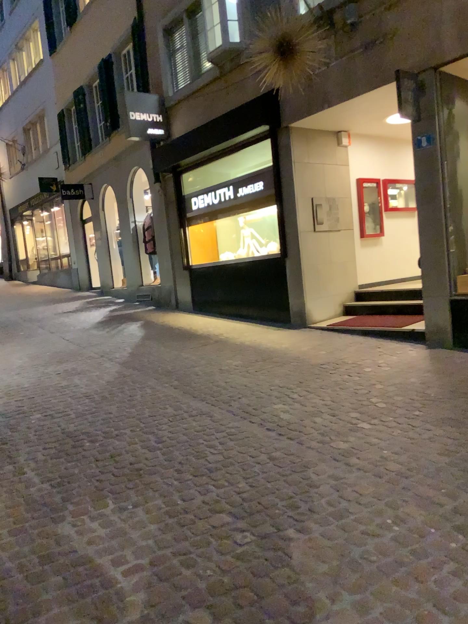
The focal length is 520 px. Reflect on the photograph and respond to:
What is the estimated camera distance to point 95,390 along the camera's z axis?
4969 millimetres

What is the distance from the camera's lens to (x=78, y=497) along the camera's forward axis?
2910mm

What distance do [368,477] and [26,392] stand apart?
134 inches

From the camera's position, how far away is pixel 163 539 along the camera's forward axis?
2.46 m

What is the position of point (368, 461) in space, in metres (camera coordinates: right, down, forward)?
(0.84, 0.97, 3.21)

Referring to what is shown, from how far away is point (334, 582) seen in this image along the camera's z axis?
83.0 inches

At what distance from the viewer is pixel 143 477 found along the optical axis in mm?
3117

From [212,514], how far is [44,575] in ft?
2.74

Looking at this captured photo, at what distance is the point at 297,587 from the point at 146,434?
197cm

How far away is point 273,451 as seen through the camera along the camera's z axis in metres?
3.44

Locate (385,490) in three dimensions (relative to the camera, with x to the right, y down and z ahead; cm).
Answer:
(84, 102, 285)

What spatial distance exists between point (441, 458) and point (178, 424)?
190 cm

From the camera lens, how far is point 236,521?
2.58m

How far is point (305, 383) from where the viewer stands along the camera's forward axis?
4.87 m

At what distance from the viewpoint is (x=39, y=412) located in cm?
440

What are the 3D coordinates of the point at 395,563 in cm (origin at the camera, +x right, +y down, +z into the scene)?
(70, 111, 222)
